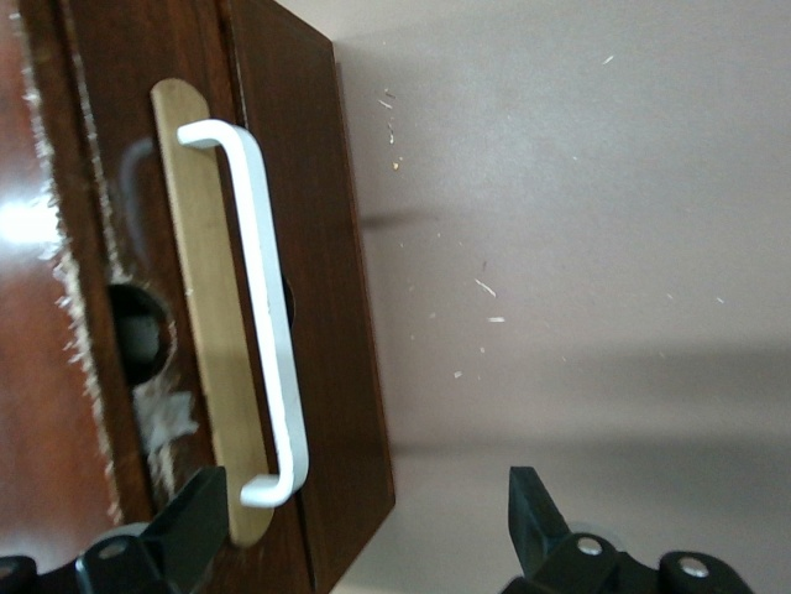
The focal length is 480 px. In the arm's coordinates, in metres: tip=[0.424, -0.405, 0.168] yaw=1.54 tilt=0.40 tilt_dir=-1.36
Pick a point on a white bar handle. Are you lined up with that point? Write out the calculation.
White bar handle: at (267, 489)
Where the gripper would land: (483, 349)
Gap right in the image ≈ -0.054 m
Gap up in the image ≈ -0.022 m
Image right, in the arm's axes = (cos(yaw), sin(yaw)) = (cos(1.54), sin(1.54)) = (0.031, 1.000)
Image up, in the arm's axes = (-sin(yaw), cos(yaw)) = (-1.000, 0.031)
Move = gap right · image right + gap up · image up = -0.054 · (0.031, 1.000) + (-0.022) · (-1.000, 0.031) = (0.020, -0.055) m
Goal = tip + move = (0.424, -0.405) + (0.020, -0.055) = (0.444, -0.460) m
Distance to move = √(0.020² + (-0.055)²) = 0.059 m
Lined up (within 0.02 m)? 0.059 ≥ 0.02, so no
